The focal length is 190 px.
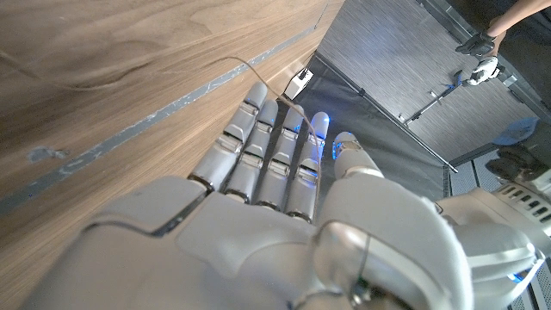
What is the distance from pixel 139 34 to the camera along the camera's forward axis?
150 millimetres

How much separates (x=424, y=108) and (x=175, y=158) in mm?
2171

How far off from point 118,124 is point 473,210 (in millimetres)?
346

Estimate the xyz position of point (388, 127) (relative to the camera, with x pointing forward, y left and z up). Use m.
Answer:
(0.942, -0.541, 0.158)

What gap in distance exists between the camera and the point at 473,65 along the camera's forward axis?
1.469 m

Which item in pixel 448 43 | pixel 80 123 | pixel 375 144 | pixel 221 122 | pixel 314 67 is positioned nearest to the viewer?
pixel 80 123

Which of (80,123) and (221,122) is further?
(221,122)

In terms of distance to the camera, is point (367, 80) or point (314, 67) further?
point (367, 80)

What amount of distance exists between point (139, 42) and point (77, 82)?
0.051 metres

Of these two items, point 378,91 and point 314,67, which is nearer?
point 314,67

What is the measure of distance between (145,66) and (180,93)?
0.066 m

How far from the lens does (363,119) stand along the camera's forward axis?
902 millimetres

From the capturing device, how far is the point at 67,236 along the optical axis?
234 mm

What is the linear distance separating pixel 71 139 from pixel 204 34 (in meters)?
0.153

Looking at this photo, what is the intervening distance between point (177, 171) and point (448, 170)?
3.982ft

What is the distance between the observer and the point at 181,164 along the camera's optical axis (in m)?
0.387

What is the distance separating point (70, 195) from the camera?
19.7 centimetres

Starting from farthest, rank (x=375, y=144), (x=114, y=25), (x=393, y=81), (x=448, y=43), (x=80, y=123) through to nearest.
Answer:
1. (x=393, y=81)
2. (x=448, y=43)
3. (x=375, y=144)
4. (x=80, y=123)
5. (x=114, y=25)

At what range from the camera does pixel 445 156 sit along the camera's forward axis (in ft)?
6.383

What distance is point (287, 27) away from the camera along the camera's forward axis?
388mm

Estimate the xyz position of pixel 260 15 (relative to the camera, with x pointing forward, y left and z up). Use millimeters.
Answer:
(278, 27, 196)

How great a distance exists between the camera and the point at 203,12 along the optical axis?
0.189 m

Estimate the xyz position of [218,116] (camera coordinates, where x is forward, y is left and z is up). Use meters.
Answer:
(0.385, 0.122, 0.084)
